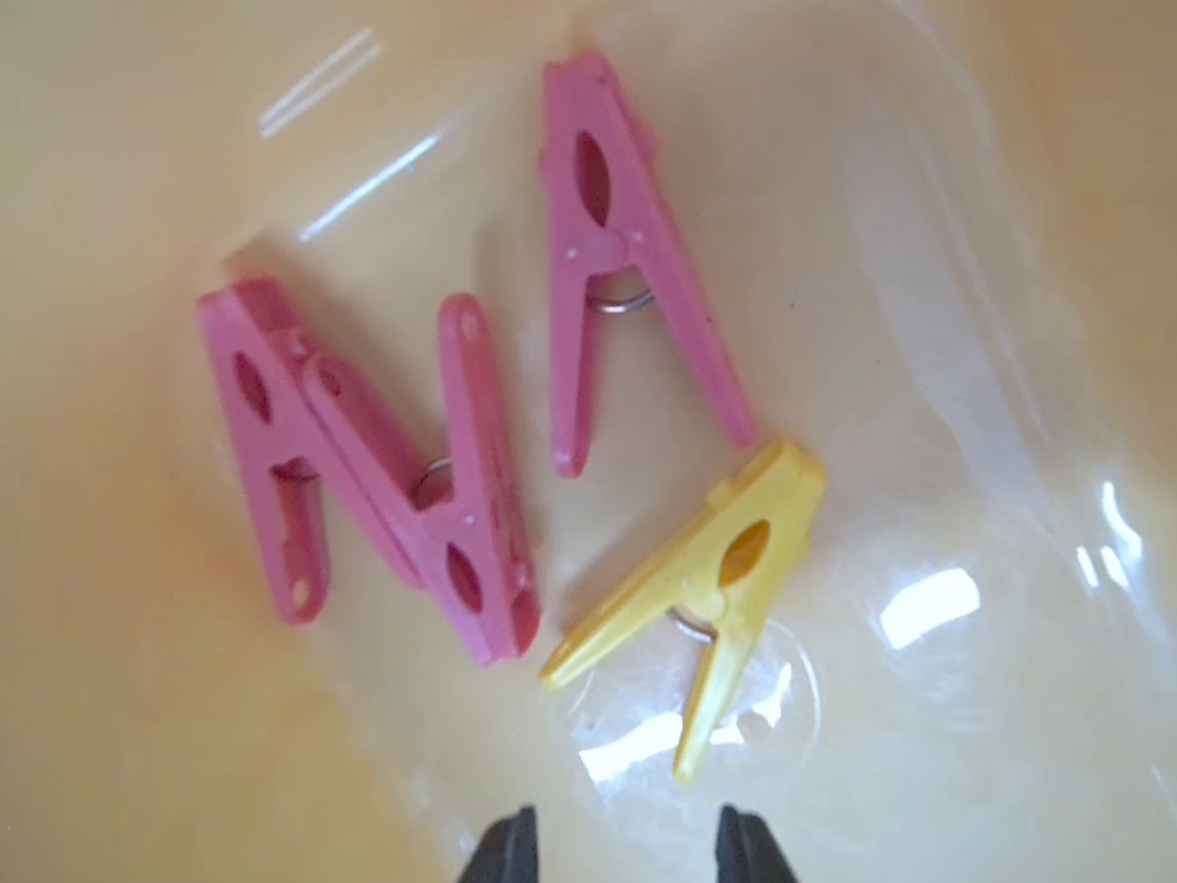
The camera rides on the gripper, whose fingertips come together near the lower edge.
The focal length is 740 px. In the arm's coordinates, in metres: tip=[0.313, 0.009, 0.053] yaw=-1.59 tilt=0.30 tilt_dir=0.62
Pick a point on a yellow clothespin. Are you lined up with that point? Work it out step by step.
Yellow clothespin: at (715, 571)
Spot straight below the gripper: (673, 696)
Gap right in the image: about 0.008 m
Gap up in the image: about 0.024 m
Image right, in the arm's axes = (cos(yaw), sin(yaw)) = (cos(-1.59), sin(-1.59)) = (-0.019, -1.000)
Image up, in the arm's axes = (-sin(yaw), cos(yaw)) = (1.000, -0.019)
Move = gap right * image right + gap up * image up = 0.008 * (-0.019, -1.000) + 0.024 * (1.000, -0.019) = (0.024, -0.008) m
Target = tip + move = (0.313, 0.009) + (0.024, -0.008) = (0.337, 0.001) m
Length of the move = sqrt(0.024^2 + (-0.008)^2) = 0.025 m
Lined up (within 0.02 m)? 0.025 >= 0.02, so no
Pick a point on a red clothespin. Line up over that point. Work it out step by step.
Red clothespin: at (613, 228)
Spot straight below the gripper: (673, 696)
Gap right in the image: about -0.008 m
Gap up in the image: about 0.074 m
Image right, in the arm's axes = (cos(yaw), sin(yaw)) = (cos(-1.59), sin(-1.59)) = (-0.019, -1.000)
Image up, in the arm's axes = (-sin(yaw), cos(yaw)) = (1.000, -0.019)
Move = gap right * image right + gap up * image up = -0.008 * (-0.019, -1.000) + 0.074 * (1.000, -0.019) = (0.074, 0.007) m
Target = tip + move = (0.313, 0.009) + (0.074, 0.007) = (0.387, 0.016) m
Length of the move = sqrt(0.074^2 + 0.007^2) = 0.074 m
Lined up before moving (within 0.02 m)? 0.074 >= 0.02, so no
